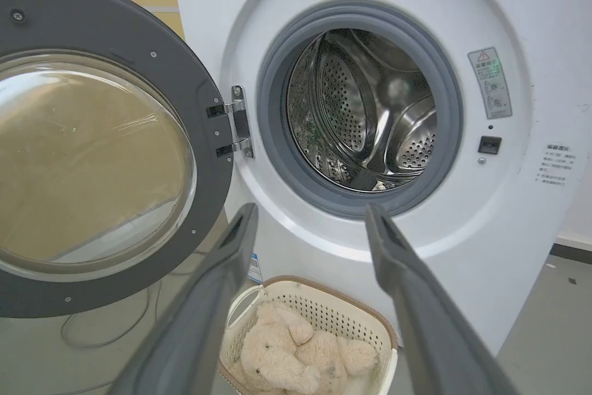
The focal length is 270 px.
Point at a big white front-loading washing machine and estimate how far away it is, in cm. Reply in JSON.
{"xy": [506, 220], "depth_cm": 35.2}
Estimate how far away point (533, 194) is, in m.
0.320
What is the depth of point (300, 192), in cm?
54.6
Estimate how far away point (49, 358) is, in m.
0.626
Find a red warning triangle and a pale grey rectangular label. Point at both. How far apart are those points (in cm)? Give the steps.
Red warning triangle: at (483, 55), depth: about 30.0 cm
Pale grey rectangular label: at (489, 83), depth: about 30.9 cm
Difference across the image: about 3.0 cm
Depth difference = 30.9 - 30.0 = 0.9 cm
Straight-line distance = sqrt(difference across the image^2 + depth difference^2) = sqrt(3.0^2 + 0.9^2) = 3.1 cm
